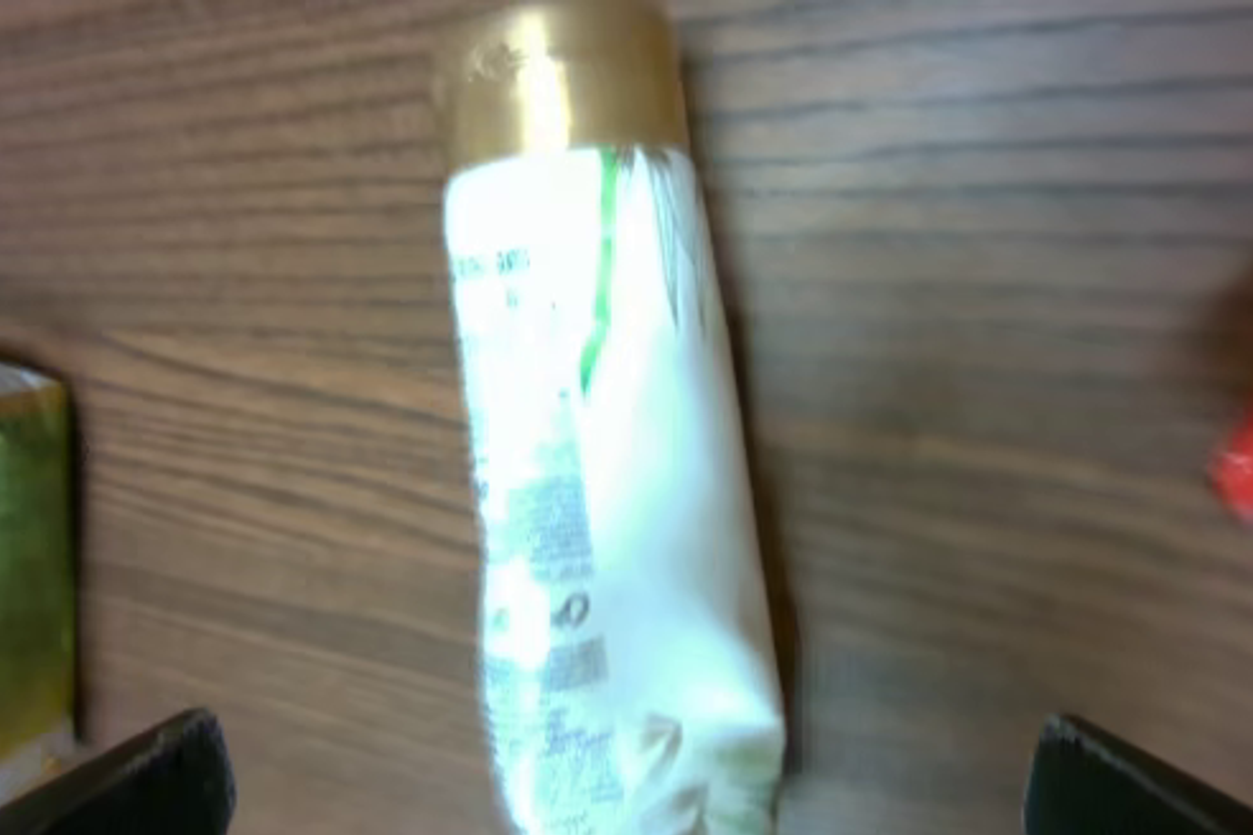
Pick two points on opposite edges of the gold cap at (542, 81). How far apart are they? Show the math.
Actual span ~ 4.5 cm
Endpoints: (433, 92), (676, 68)
Apparent span = sqrt((676 - 433)**2 + (92 - 68)**2) = 244 px
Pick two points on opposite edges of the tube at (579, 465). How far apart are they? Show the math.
Actual span ~ 5.1 cm
Endpoints: (475, 474), (742, 452)
Apparent span = sqrt((742 - 475)**2 + (474 - 452)**2) = 268 px
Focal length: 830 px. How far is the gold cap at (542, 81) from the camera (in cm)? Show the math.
Depth = focal length * actual span / apparent span = 830 * 4.5 / 244 = 15.3 cm
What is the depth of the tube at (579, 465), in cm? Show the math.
Depth = focal length * actual span / apparent span = 830 * 5.1 / 268 = 15.8 cm
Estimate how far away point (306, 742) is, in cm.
24.7
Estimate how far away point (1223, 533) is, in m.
0.17
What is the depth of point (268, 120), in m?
0.20
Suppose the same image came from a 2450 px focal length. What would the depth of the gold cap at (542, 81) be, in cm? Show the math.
Depth = focal length * actual span / apparent span = 2450 * 4.5 / 244 = 45.2 cm
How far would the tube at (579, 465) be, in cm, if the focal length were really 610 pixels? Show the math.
Depth = focal length * actual span / apparent span = 610 * 5.1 / 268 = 11.6 cm
